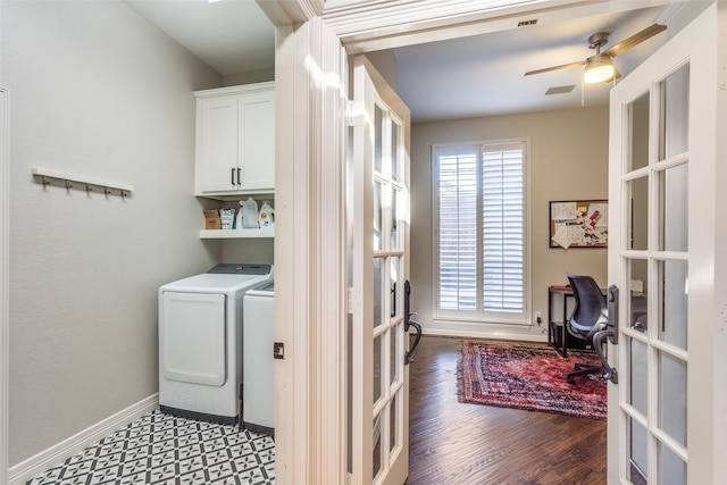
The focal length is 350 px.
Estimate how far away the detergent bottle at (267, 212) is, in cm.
288.3
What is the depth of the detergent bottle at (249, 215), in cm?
297.5
